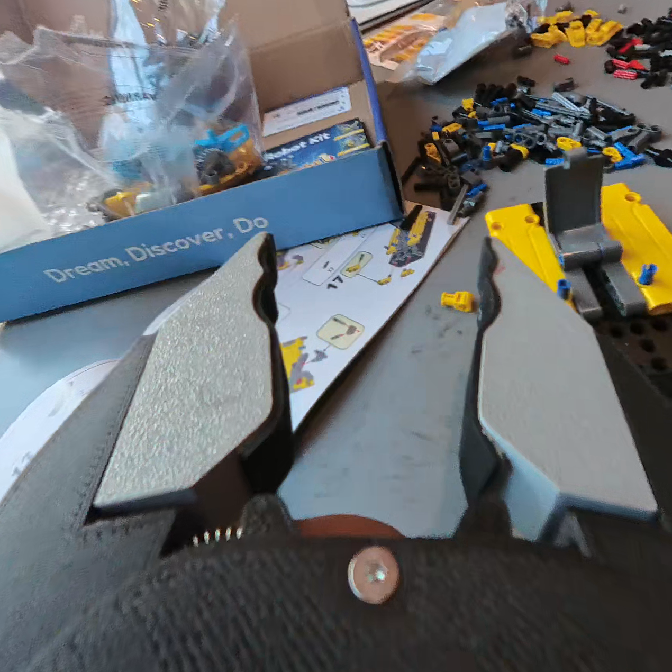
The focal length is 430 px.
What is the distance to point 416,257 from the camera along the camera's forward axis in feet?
0.801

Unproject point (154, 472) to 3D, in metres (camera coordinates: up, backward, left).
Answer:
(-0.019, -0.072, 0.026)

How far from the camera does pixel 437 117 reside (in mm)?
311

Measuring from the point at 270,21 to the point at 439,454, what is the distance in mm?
405

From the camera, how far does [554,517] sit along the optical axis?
2.51 inches

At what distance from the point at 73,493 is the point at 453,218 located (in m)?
0.227

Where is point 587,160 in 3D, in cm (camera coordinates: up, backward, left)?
(7.0, -15.2, -10.1)

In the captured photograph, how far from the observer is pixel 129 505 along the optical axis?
2.69 inches

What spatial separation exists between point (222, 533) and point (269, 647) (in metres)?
0.027

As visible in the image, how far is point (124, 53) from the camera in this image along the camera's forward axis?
0.229m

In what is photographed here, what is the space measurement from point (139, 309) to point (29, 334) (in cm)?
8.5

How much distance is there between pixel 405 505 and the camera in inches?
7.00

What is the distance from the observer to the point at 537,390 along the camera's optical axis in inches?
3.01

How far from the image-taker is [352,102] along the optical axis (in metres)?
0.371

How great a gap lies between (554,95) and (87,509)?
353 mm

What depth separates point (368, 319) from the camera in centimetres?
22.7

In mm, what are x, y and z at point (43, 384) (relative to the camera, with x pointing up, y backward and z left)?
(-25, -289, 174)
